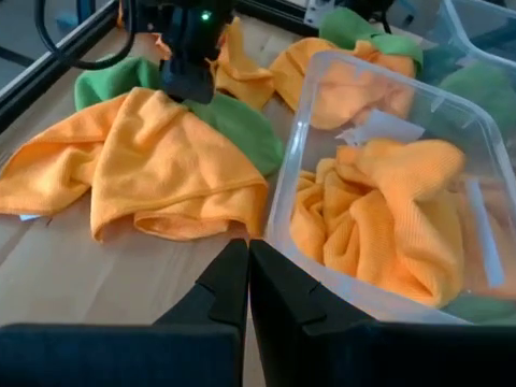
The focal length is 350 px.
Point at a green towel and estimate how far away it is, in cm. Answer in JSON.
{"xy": [346, 28], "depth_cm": 59.1}
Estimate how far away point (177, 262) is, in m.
0.343
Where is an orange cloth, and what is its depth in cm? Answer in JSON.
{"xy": [133, 148], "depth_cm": 37.3}
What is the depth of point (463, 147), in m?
0.339
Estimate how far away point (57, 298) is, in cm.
30.1
